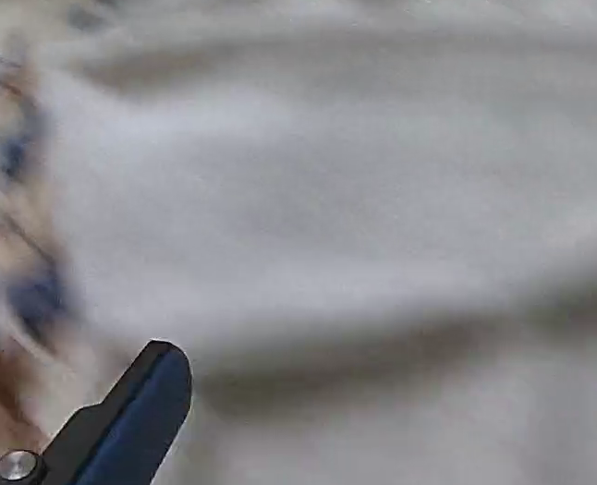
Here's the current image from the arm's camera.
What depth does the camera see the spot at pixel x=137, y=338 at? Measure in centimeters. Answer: 27.2
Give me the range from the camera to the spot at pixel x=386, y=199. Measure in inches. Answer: 10.5
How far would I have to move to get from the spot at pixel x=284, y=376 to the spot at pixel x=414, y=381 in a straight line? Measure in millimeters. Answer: 59
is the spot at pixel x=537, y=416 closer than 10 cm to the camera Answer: no
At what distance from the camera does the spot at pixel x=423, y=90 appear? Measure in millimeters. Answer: 273
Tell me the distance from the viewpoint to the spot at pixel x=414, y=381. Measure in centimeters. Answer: 24.4
